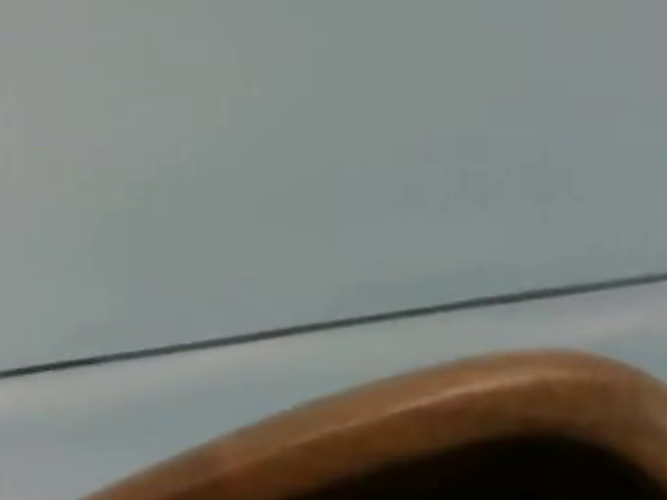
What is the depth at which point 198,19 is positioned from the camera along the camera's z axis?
530mm

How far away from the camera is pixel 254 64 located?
1.762 ft

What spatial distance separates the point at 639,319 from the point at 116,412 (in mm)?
241

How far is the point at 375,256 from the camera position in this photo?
1.814 ft

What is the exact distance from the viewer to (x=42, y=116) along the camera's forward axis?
1.714 feet

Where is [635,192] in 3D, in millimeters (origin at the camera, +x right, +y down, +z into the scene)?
(131, -25, 558)

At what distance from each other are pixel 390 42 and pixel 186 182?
0.105 metres

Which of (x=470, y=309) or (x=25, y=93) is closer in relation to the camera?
(x=25, y=93)

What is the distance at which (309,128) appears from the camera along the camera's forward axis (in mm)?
544

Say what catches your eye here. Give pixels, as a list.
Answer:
- cup [455,453]

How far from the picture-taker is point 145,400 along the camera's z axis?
540 mm

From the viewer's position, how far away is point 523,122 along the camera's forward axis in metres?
0.552

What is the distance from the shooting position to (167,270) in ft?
1.770

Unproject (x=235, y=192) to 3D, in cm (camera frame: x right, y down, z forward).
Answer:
(-4.2, -2.5, 54.0)

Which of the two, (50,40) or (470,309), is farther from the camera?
(470,309)

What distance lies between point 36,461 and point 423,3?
0.848 feet

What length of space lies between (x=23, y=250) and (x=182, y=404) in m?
0.095
